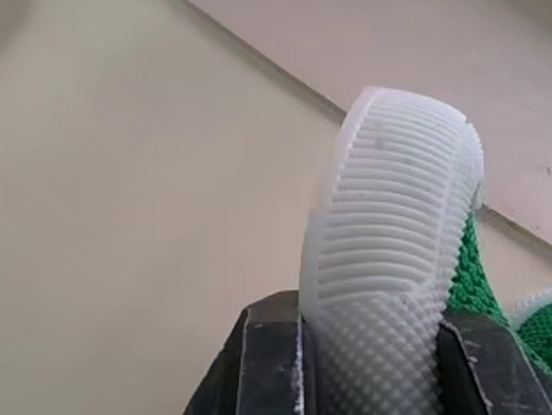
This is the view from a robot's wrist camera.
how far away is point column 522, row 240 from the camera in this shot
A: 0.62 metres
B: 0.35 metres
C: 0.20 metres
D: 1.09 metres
C
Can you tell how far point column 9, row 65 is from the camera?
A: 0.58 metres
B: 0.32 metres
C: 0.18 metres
C
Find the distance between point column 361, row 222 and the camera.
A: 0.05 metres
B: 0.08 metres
B
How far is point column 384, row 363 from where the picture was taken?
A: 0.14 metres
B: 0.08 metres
B
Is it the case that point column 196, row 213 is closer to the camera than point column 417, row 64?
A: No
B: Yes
B
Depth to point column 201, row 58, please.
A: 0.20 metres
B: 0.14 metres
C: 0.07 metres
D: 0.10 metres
A
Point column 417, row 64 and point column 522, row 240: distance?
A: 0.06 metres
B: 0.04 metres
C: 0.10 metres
A
